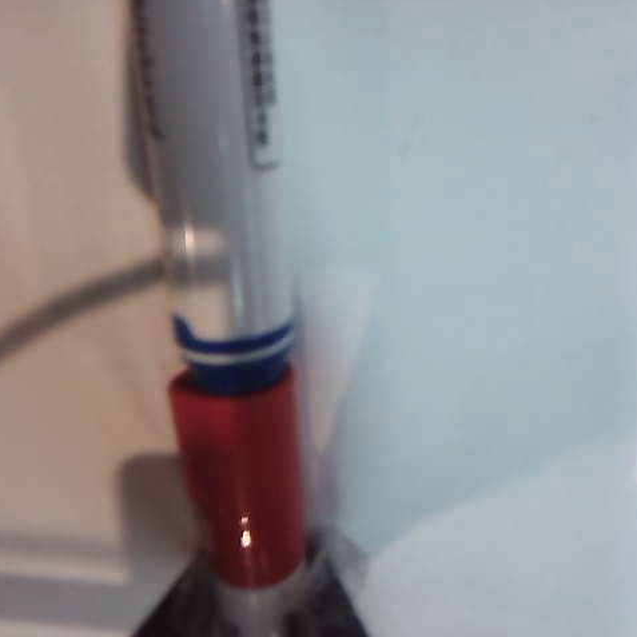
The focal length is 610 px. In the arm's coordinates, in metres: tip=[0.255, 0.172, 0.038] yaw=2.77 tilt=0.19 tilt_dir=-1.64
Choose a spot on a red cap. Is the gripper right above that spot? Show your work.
Red cap: at (237, 440)
Spot straight below the gripper: (266, 550)
Gap right in the image ≈ -0.002 m
Gap up in the image ≈ 0.026 m
Image right, in the arm's axes = (cos(yaw), sin(yaw)) = (cos(2.77), sin(2.77)) = (-0.932, 0.363)
Image up, in the arm's axes = (-sin(yaw), cos(yaw)) = (-0.363, -0.932)
Move = gap right * image right + gap up * image up = -0.002 * (-0.932, 0.363) + 0.026 * (-0.363, -0.932) = (-0.008, -0.025) m
New position = tip + move = (0.255, 0.172) + (-0.008, -0.025) = (0.247, 0.147) m
Distance to move = sqrt((-0.008)^2 + (-0.025)^2) = 0.026 m
Lined up (within 0.02 m)? 0.026 >= 0.02, so no
